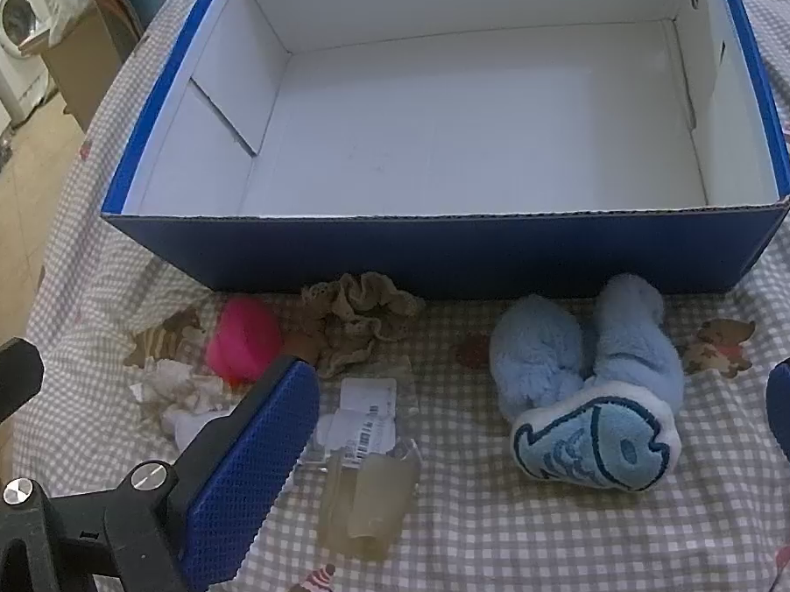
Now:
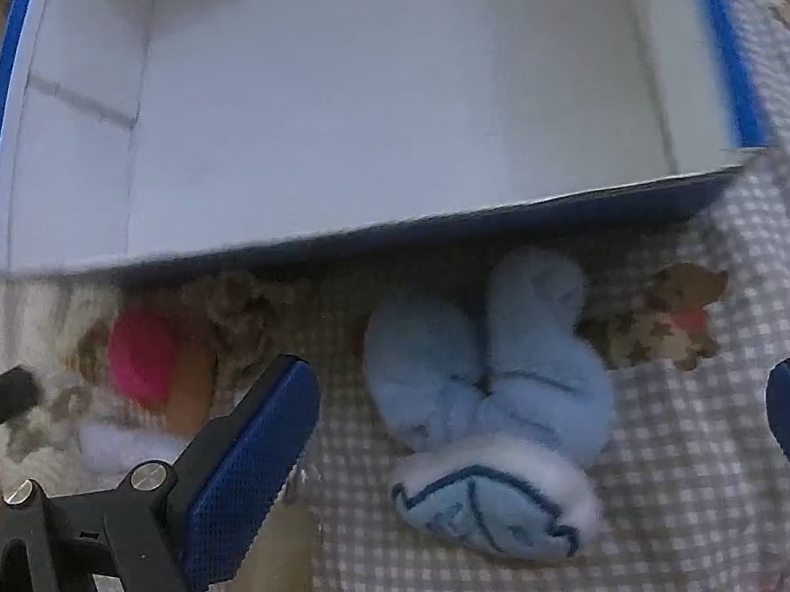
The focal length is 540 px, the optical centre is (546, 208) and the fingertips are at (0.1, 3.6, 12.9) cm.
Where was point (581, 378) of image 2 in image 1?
[665, 360]
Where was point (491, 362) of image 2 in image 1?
[598, 348]
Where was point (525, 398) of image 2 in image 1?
[626, 370]
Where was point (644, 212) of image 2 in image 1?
[699, 267]
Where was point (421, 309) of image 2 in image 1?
[547, 309]
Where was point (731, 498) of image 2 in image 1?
[765, 461]
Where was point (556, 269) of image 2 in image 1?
[646, 287]
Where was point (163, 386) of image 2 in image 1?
[265, 368]
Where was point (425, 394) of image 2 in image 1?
[542, 373]
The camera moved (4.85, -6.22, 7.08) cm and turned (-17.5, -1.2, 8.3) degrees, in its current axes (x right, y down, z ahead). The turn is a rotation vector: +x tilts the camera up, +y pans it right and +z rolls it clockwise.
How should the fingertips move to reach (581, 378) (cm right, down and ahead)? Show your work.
Same point in image 1: (665, 360)
Lens distortion: small
Without the rotation = (665, 360) rotated by (17.5, 1.2, -8.3) degrees = (681, 173)
Parallax in y = 173 - 378 = -205 px
Pixels from centre = 173 - 208 = -35 px
Depth = (focal length * move down - pixels from centre * move ahead) / parallax = (540 * (-6.22) - (-35) * 7.08) / (-205) = (-3358.8 - (-247.8)) / (-205) = -3111 / (-205) = 15.2 cm
Right of the camera ~ 1.0 cm
Down from the camera ~ 5.0 cm
From the fingertips = (right, down, depth) - fingertips = (1.0, 5.0, 15.2) - (0.1, 3.6, 12.9) = (0.9, 1.4, 2.3) cm
If I closed now, would that point be between the fingertips? no
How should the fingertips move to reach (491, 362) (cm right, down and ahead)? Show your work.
Same point in image 1: (598, 348)
Lens distortion: small
Without the rotation = (598, 348) rotated by (17.5, 1.2, -8.3) degrees = (615, 171)
Parallax in y = 171 - 362 = -191 px
Pixels from centre = 171 - 208 = -37 px
Depth = (focal length * move down - pixels from centre * move ahead) / parallax = (540 * (-6.22) - (-37) * 7.08) / (-191) = (-3358.8 - (-261.96)) / (-191) = -3096.84 / (-191) = 16.2 cm
Right of the camera ~ -1.7 cm
Down from the camera ~ 4.8 cm
From the fingertips = (right, down, depth) - fingertips = (-1.7, 4.8, 16.2) - (0.1, 3.6, 12.9) = (-1.8, 1.2, 3.3) cm
If I closed now, would that point be between the fingertips? no
